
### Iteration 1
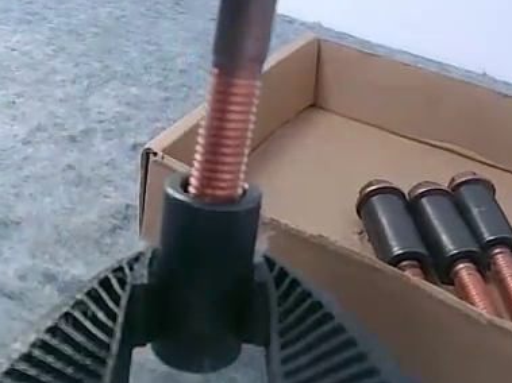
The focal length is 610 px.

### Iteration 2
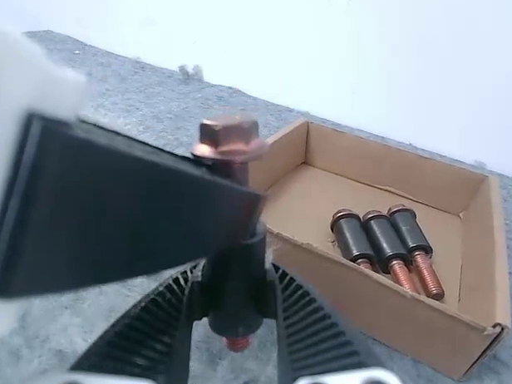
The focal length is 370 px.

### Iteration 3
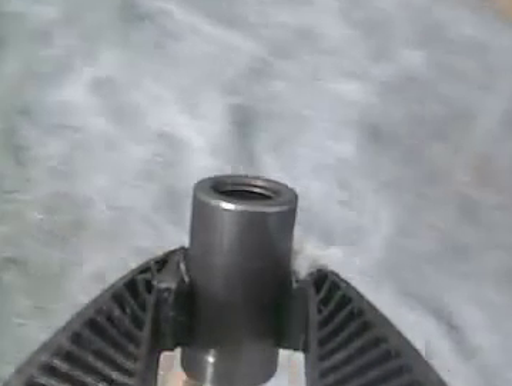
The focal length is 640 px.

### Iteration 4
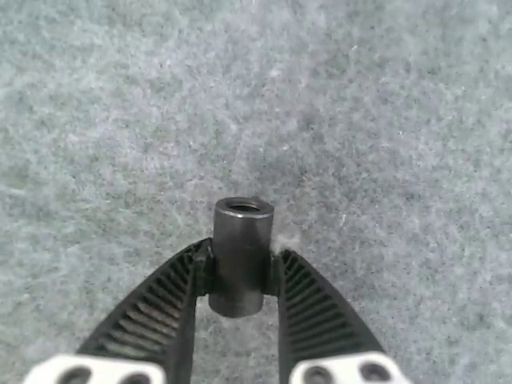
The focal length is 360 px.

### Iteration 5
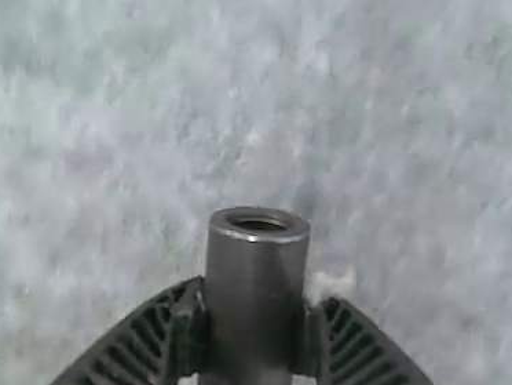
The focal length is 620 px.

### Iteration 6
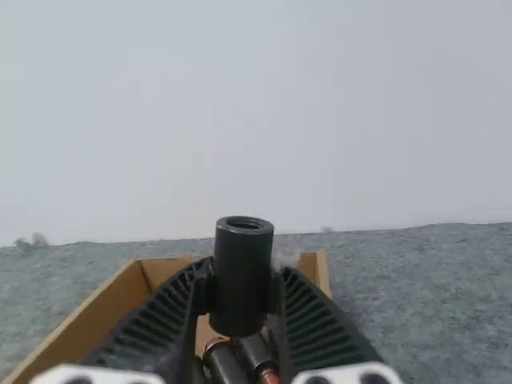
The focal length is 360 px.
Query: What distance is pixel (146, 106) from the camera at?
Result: Around 498 mm
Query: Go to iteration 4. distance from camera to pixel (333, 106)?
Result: Around 149 mm
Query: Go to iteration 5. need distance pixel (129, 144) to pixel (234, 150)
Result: Around 27 mm
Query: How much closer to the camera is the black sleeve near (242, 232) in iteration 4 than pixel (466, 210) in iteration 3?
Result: 81 mm
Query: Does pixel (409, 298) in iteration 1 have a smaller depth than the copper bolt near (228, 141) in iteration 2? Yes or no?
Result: No
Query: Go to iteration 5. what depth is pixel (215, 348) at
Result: Around 122 mm
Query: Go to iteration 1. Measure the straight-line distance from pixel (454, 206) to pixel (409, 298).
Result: Around 107 mm
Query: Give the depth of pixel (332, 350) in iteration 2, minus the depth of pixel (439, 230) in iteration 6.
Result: -409 mm
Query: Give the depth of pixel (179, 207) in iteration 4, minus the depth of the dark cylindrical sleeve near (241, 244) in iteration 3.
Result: 26 mm
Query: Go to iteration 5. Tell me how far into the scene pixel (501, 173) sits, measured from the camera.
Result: Around 177 mm
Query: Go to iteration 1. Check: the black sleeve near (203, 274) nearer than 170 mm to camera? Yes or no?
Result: Yes
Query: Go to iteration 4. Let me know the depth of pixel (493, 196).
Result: Around 159 mm
